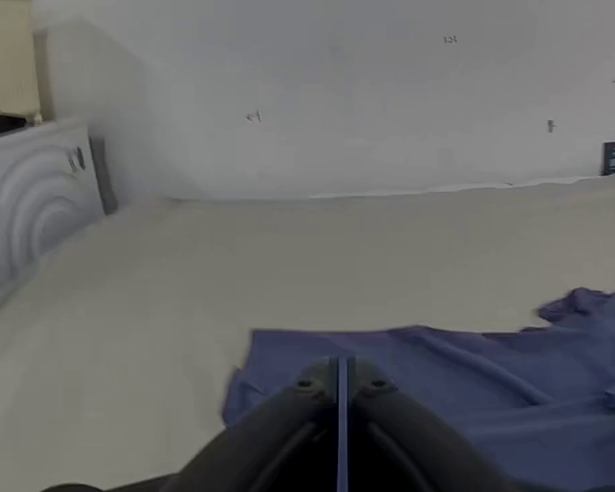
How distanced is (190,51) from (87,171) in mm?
545

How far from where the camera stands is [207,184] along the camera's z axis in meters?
1.326

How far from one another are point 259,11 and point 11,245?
3.326 feet

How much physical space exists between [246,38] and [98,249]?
0.773 metres

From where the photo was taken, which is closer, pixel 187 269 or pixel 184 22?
pixel 187 269

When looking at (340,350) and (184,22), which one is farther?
(184,22)

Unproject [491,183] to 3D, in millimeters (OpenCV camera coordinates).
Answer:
(605, -196, 1153)

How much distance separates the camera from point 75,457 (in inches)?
14.25

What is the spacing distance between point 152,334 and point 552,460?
22.05 inches

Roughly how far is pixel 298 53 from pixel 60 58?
99.1 centimetres

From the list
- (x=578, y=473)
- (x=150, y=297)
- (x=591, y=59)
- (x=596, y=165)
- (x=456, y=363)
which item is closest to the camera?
(x=578, y=473)

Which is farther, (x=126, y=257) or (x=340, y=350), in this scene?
(x=126, y=257)

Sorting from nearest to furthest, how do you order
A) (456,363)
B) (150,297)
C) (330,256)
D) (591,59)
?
(456,363), (150,297), (330,256), (591,59)

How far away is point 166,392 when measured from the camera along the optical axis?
462 mm

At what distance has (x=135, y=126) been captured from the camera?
4.204ft

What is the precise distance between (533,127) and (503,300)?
0.813 metres

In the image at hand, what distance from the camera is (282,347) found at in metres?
0.525

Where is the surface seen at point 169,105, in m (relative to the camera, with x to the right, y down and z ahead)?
(-0.492, -0.474, 1.229)

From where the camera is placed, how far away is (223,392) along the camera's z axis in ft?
1.502

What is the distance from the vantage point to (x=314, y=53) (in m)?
1.081

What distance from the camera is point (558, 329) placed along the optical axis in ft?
1.451

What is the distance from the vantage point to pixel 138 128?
1282 millimetres

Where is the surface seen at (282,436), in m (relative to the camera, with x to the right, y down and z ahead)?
(-0.006, 0.042, 0.078)
